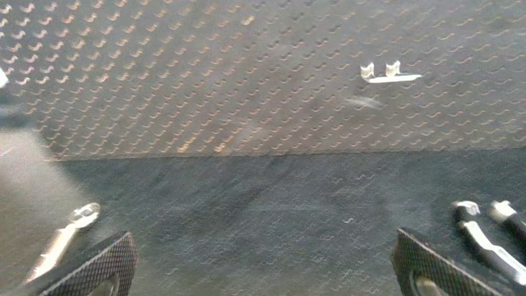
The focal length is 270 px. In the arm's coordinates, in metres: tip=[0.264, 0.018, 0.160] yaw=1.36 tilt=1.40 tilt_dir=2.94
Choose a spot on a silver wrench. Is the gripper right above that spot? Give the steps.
Silver wrench: pixel (85, 215)
Spot straight below the gripper: below the image
Offset right in the image ~ -0.217 m
Offset up in the image ~ 0.131 m
Image right, in the arm's axes = (cos(yaw), sin(yaw)) = (cos(1.36), sin(1.36)) = (0.209, 0.978)
Image up, in the arm's axes = (-sin(yaw), cos(yaw)) = (-0.978, 0.209)
Move = offset right * image right + offset up * image up = -0.217 * (0.209, 0.978) + 0.131 * (-0.978, 0.209) = (-0.173, -0.185) m
Goal = tip + move = (0.264, 0.018) + (-0.173, -0.185) = (0.091, -0.167) m
Distance to move = sqrt((-0.173)**2 + (-0.185)**2) = 0.253 m
Lined up (within 0.02 m)? 0.253 >= 0.02, so no
